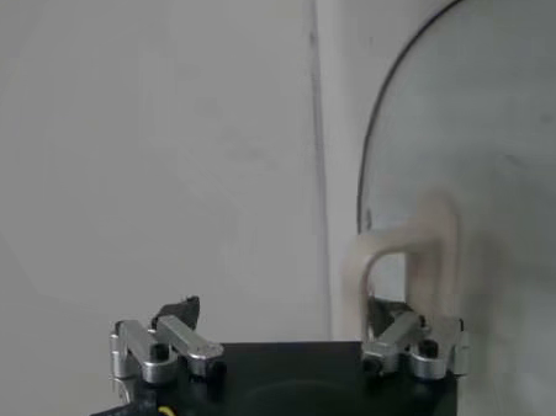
Operator: What is the depth value of the surface at (263, 256)?
1. 12.5 centimetres
2. 43.7 centimetres
3. 23.4 centimetres
4. 81.9 centimetres
Robot: 2.
Operator: Based on this photo, what's the distance between the surface at (314, 143) and the surface at (91, 304)?
1. 287.9 centimetres
2. 133.1 centimetres
3. 61.5 centimetres
4. 28.4 centimetres
Robot: 4.
Operator: From where this photo was taken, how far away is the surface at (11, 100)?
1. 11.9 centimetres
2. 6.9 centimetres
3. 20.4 centimetres
4. 35.1 centimetres
Robot: 4.
